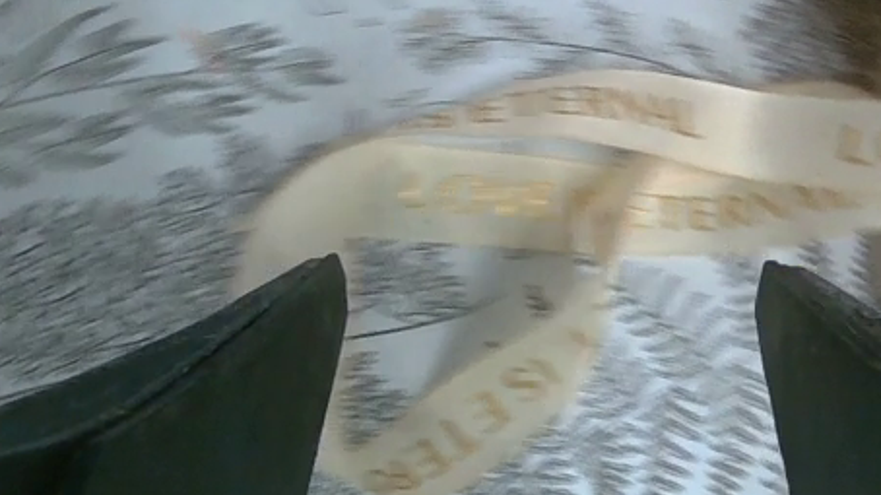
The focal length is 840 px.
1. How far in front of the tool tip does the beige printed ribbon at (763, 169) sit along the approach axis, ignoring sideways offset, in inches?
About 2.6 inches
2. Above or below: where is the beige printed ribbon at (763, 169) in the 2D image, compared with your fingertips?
Above
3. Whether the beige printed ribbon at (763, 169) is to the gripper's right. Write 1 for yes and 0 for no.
1
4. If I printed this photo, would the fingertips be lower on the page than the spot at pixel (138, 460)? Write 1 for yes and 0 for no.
0
